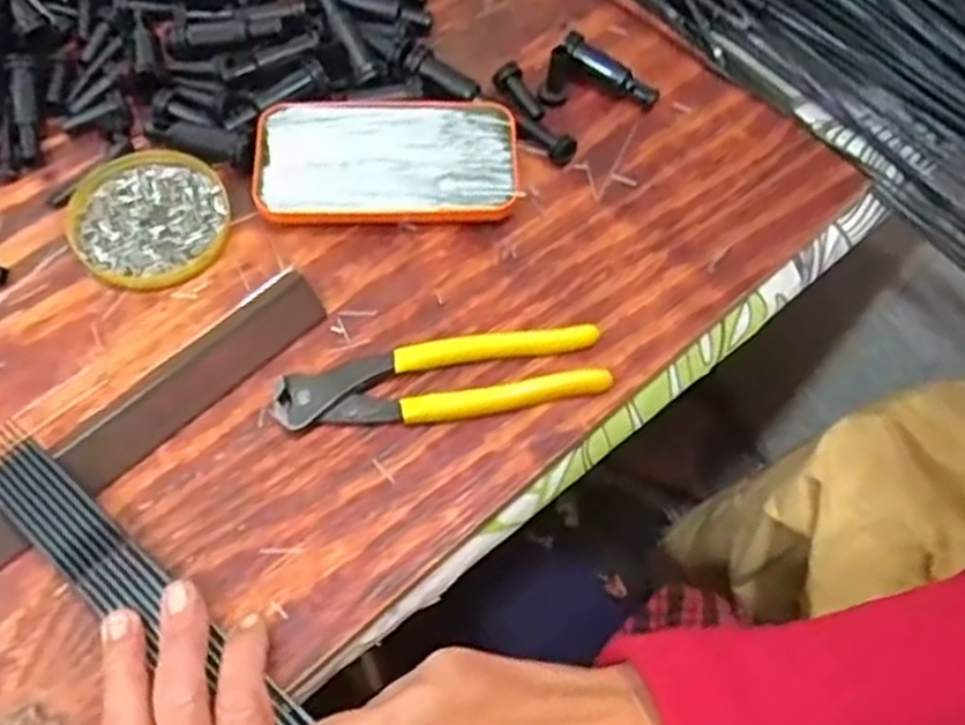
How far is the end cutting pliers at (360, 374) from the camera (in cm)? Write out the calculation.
Edges: (272, 415), (601, 333)
Physical size across the line of sight ≈ 17.1 cm
Apparent size = √((601 − 272)² + (415 − 333)²) = 339 px
Focal length ≈ 890 px
Distance from the camera = focal length × physical size ÷ apparent size = 890 × 17.1 ÷ 339 = 44.9 cm
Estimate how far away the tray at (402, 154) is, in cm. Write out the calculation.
Edges: (253, 164), (518, 160)
Physical size across the line of sight ≈ 15.0 cm
Apparent size = √((518 − 253)² + (164 − 160)²) = 265 px
Distance from the camera = focal length × physical size ÷ apparent size = 890 × 15.0 ÷ 265 = 50.4 cm
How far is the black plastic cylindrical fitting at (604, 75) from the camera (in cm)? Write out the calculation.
Edges: (561, 42), (653, 106)
Physical size across the line of sight ≈ 6.8 cm
Apparent size = √((653 − 561)² + (106 − 42)²) = 112 px
Distance from the camera = focal length × physical size ÷ apparent size = 890 × 6.8 ÷ 112 = 54.0 cm
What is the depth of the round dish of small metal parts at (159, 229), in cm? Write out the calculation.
Edges: (66, 217), (232, 217)
Physical size across the line of sight ≈ 9.1 cm
Apparent size = 232 − 66 = 166 px
Distance from the camera = focal length × physical size ÷ apparent size = 890 × 9.1 ÷ 166 = 48.8 cm
